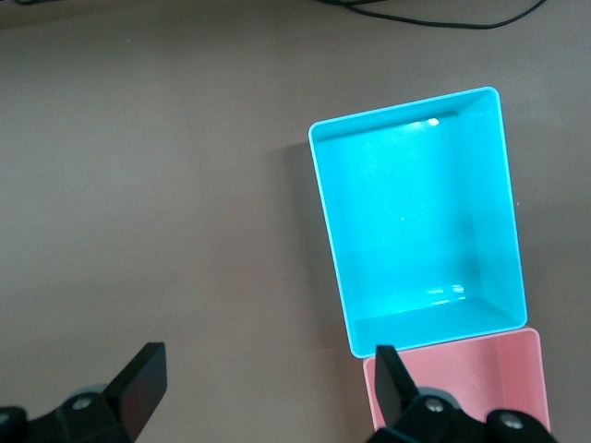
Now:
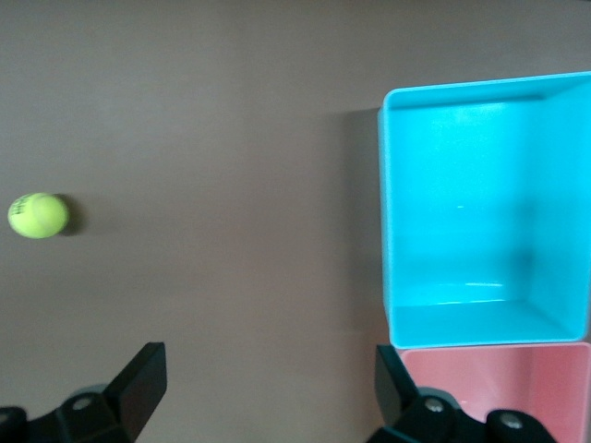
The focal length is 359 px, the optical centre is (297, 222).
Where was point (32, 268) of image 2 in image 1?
[12, 328]
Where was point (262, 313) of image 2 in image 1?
[235, 343]
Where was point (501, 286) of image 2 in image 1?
[455, 288]
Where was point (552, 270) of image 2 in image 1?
[494, 266]
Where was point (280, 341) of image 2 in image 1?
[255, 368]
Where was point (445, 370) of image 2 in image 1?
[417, 377]
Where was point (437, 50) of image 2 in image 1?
[356, 84]
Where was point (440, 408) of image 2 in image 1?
on the gripper
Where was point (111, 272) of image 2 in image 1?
[87, 322]
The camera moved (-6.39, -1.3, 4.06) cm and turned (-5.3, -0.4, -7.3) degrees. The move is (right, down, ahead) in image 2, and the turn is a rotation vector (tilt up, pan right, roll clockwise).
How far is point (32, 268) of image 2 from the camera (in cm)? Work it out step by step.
Match in image 1: (12, 328)
Lens distortion: small
Without the rotation = (12, 328) rotated by (5.3, 0.4, 7.3) degrees = (12, 257)
Disparity in x = 12 - 32 = -20 px
Pixels from centre = 12 - 297 = -285 px
Depth = (focal length * move right - pixels from centre * move ahead) / disparity = (359 * (-6.39) - (-285) * 4.06) / (-20) = (-2294.01 - (-1157.1)) / (-20) = -1136.91 / (-20) = 56.8 cm
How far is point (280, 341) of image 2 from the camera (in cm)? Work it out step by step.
Match in image 1: (255, 368)
Lens distortion: small
Without the rotation = (255, 368) rotated by (5.3, 0.4, 7.3) degrees = (243, 325)
Disparity in x = 243 - 280 = -37 px
Pixels from centre = 243 - 297 = -54 px
Depth = (focal length * move right - pixels from centre * move ahead) / disparity = (359 * (-6.39) - (-54) * 4.06) / (-37) = (-2294.01 - (-219.24)) / (-37) = -2074.77 / (-37) = 56.1 cm
